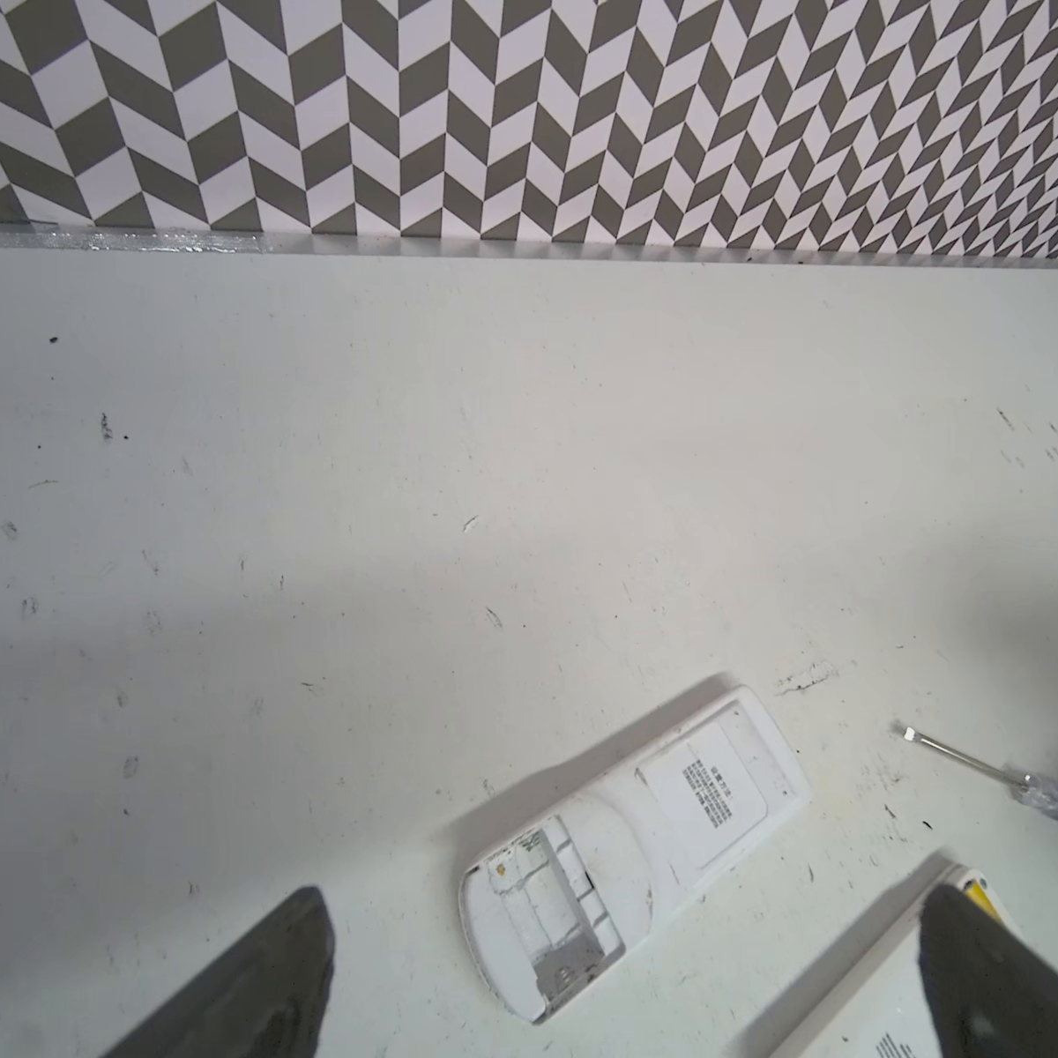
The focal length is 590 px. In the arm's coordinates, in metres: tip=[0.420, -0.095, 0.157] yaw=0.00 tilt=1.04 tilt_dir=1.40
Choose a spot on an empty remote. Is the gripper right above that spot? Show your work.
Empty remote: pixel (664, 825)
Going straight down, the gripper lands at: (497, 940)
Error right in the picture: about 0.061 m
Error up in the picture: about 0.036 m
Picture right, in the arm's axes = (cos(yaw), sin(yaw)) = (cos(0.00), sin(0.00)) = (1.000, 0.000)
Picture up, in the arm's axes = (-sin(yaw), cos(yaw)) = (0.000, 1.000)
Move = error right * picture right + error up * picture up = 0.061 * (1.000, 0.000) + 0.036 * (0.000, 1.000) = (0.061, 0.036) m
Goal = tip + move = (0.420, -0.095) + (0.061, 0.036) = (0.481, -0.059) m
Length of the move = sqrt(0.061^2 + 0.036^2) = 0.071 m
Lined up (within 0.02 m)? 0.071 >= 0.02, so no
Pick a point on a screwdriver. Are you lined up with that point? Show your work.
Screwdriver: pixel (1051, 801)
Going straight down, the gripper lands at: (497, 940)
Error right in the picture: about 0.282 m
Error up in the picture: about 0.059 m
Picture right, in the arm's axes = (cos(yaw), sin(yaw)) = (cos(0.00), sin(0.00)) = (1.000, 0.000)
Picture up, in the arm's axes = (-sin(yaw), cos(yaw)) = (0.000, 1.000)
Move = error right * picture right + error up * picture up = 0.282 * (1.000, 0.000) + 0.059 * (0.000, 1.000) = (0.282, 0.059) m
Goal = tip + move = (0.420, -0.095) + (0.282, 0.059) = (0.702, -0.036) m
Length of the move = sqrt(0.282^2 + 0.059^2) = 0.288 m
Lined up (within 0.02 m)? 0.288 >= 0.02, so no
